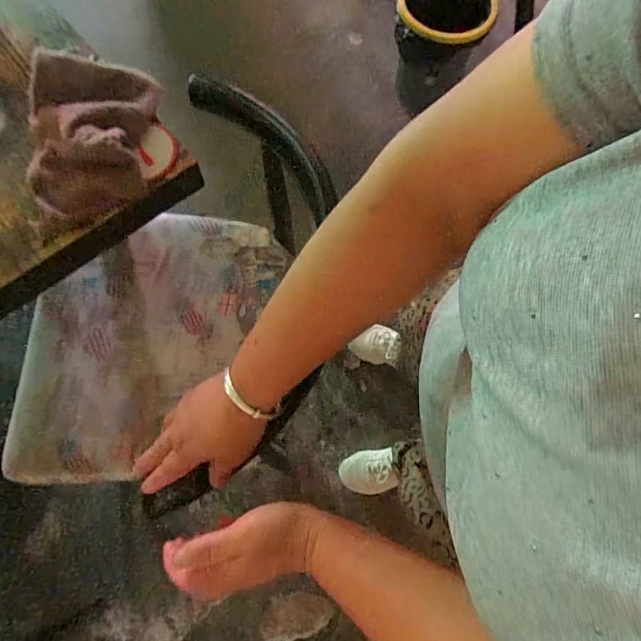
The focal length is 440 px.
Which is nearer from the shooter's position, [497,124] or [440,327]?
[497,124]

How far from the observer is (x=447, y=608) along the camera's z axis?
27.3 cm

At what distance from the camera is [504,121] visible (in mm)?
244

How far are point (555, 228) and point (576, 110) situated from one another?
43mm

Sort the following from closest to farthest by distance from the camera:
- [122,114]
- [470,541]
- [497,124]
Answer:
[470,541], [497,124], [122,114]

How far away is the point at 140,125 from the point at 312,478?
33.48 inches

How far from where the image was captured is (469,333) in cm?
21.7

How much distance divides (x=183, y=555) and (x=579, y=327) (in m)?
0.303

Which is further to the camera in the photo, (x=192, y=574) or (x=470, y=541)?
(x=192, y=574)

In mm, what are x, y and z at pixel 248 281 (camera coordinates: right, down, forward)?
(-127, -69, 776)

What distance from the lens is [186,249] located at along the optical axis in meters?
0.784

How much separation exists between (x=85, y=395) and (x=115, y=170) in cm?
39.7

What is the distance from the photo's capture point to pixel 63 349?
0.717 metres

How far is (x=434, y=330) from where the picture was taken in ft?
1.206

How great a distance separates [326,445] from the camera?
43.23 inches

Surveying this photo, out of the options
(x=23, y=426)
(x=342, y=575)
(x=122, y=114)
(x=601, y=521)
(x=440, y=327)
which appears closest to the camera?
(x=601, y=521)

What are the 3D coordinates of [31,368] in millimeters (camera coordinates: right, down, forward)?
(-461, 76, 700)

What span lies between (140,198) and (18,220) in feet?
0.416

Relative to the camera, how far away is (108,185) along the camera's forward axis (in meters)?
0.479

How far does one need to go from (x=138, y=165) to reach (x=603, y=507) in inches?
19.82

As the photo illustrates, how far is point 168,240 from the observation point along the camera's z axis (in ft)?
2.583

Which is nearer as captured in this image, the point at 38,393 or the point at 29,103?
the point at 29,103

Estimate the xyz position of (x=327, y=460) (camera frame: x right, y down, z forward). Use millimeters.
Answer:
(16, 346, 1089)
